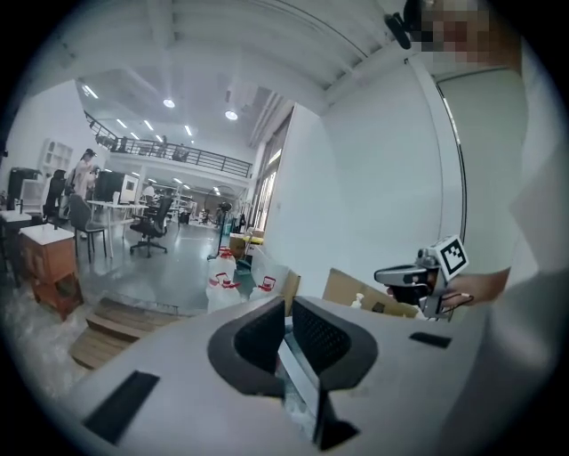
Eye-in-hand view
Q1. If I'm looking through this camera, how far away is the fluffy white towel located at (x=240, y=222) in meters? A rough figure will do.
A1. Not in the image.

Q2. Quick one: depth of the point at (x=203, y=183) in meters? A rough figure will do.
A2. 5.9

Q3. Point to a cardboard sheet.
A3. (x=352, y=287)

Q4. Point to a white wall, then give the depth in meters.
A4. (x=356, y=169), 0.9 m

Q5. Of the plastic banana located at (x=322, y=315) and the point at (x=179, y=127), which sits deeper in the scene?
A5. Can't see any plastic banana.

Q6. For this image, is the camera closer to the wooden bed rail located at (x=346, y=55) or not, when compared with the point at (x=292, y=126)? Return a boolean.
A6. Can't see any wooden bed rail.

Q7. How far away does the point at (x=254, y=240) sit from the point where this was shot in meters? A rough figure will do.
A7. 2.5

